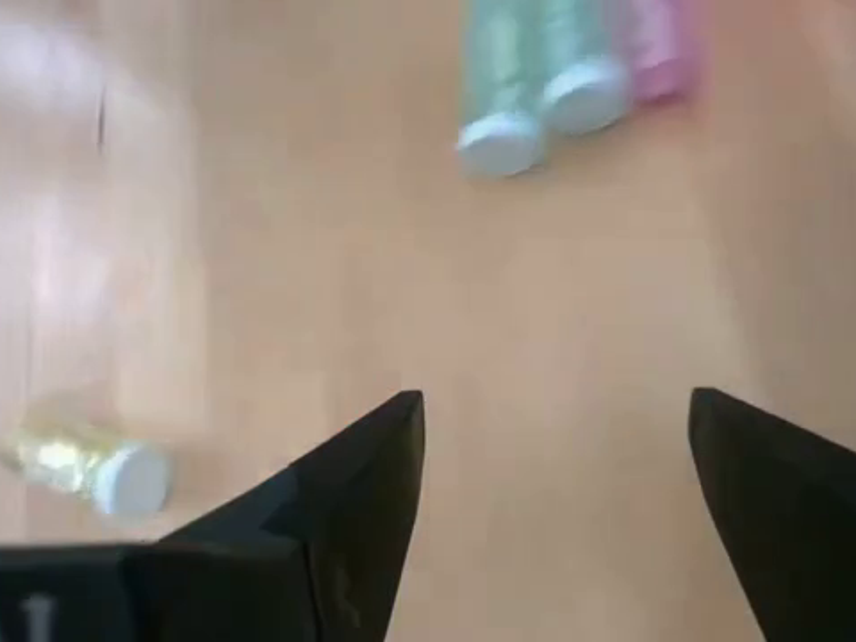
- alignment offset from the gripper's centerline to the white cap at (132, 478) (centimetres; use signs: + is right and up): -14.4, -6.6
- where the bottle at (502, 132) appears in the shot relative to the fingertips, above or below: above
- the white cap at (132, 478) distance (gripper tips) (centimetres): 17.4
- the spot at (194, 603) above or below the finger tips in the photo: below
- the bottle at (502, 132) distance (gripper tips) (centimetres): 10.7
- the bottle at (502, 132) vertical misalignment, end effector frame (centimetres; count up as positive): 4.8
